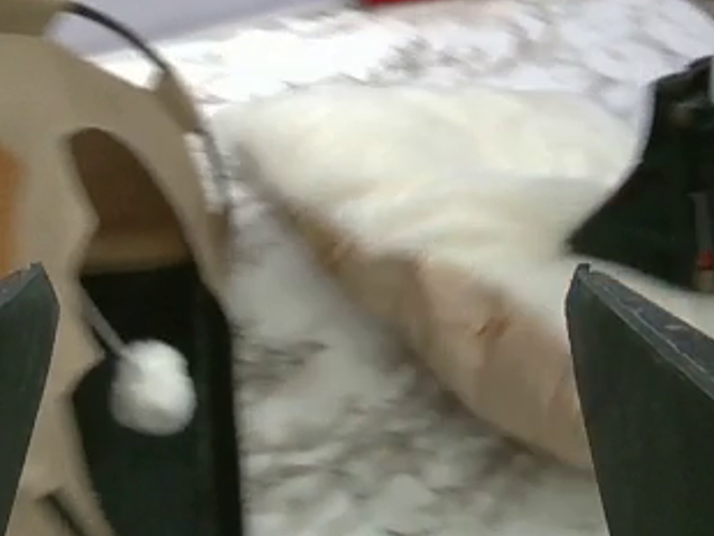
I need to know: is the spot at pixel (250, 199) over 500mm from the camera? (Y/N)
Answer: Y
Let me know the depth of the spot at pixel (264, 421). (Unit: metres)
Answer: about 0.595m
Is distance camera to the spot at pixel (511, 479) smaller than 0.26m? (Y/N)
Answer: N
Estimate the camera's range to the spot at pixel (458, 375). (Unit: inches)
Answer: about 19.5in
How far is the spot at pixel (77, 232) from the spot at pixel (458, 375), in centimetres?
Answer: about 22.1cm
